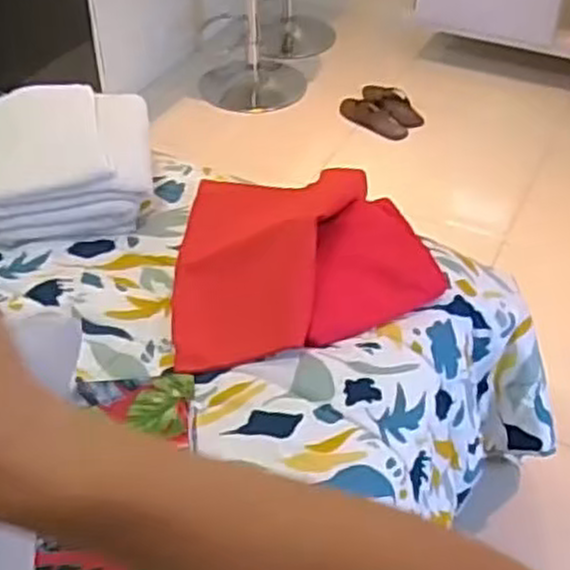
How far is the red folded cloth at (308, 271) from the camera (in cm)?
112.8
